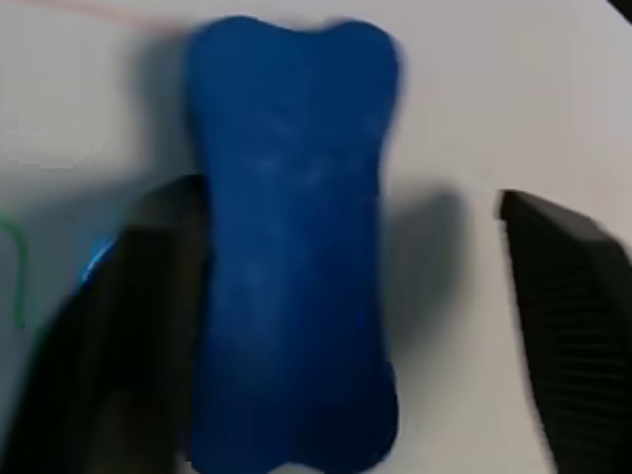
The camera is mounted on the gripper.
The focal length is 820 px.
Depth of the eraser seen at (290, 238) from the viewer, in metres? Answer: About 0.145 m.
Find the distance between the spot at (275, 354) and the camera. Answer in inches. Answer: About 5.5 in.
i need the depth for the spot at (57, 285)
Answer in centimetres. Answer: About 16.2 cm.
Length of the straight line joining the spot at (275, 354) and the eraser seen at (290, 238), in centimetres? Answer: About 2.0 cm.
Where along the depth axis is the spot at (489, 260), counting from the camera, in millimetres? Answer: About 177 mm.
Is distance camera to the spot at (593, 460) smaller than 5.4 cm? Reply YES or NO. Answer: NO.
